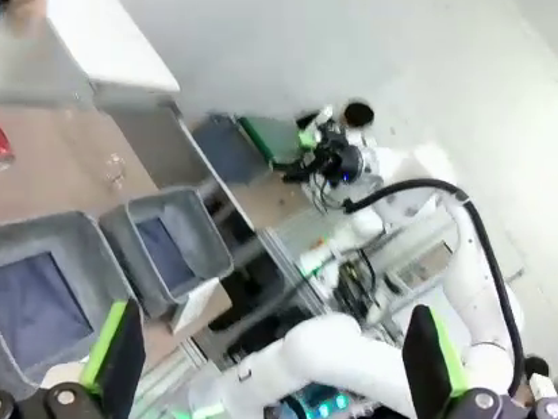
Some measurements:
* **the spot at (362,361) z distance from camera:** 0.91 meters.
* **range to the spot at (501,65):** 3.14 meters.
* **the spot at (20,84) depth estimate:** 1.98 meters.
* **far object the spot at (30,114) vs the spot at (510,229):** The spot at (510,229).
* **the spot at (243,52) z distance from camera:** 3.62 meters.
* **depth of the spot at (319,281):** 2.07 meters.
